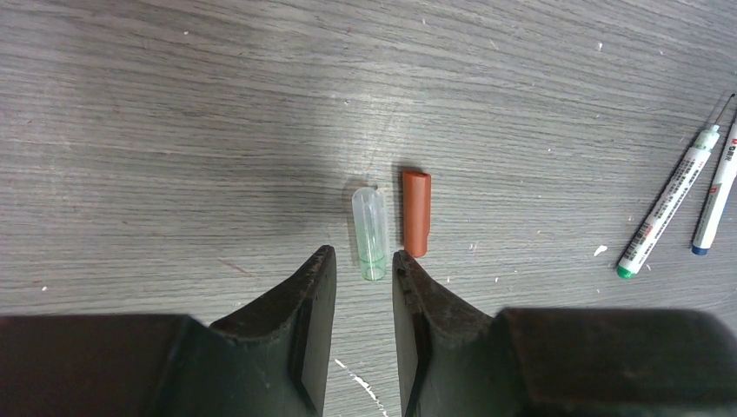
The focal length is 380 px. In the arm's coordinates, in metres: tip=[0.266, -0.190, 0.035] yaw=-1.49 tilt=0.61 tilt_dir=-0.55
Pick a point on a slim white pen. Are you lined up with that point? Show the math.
Slim white pen: pixel (725, 174)
Spot straight below the gripper: (344, 233)
Gap right in the picture ≈ 0.271 m
Gap up in the picture ≈ 0.000 m
Picture right, in the arm's axes = (cos(yaw), sin(yaw)) = (cos(-1.49), sin(-1.49)) = (0.081, -0.997)
Picture up, in the arm's axes = (-sin(yaw), cos(yaw)) = (0.997, 0.081)
Move = gap right × picture right + gap up × picture up = 0.271 × (0.081, -0.997) + 0.000 × (0.997, 0.081) = (0.022, -0.270) m
Goal = tip + move = (0.266, -0.190) + (0.022, -0.270) = (0.288, -0.460) m
Distance to move = √(0.022² + (-0.270)²) = 0.271 m
Lined up (within 0.02 m)? 0.271 ≥ 0.02, so no
